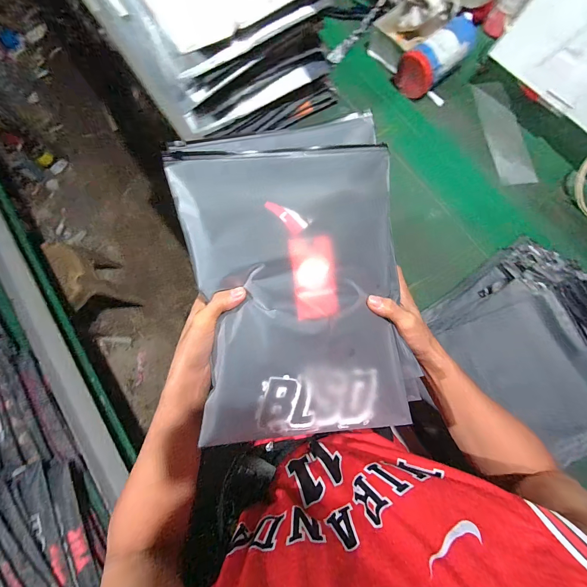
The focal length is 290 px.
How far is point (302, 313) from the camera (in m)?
0.324
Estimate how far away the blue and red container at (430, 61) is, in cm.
70.3
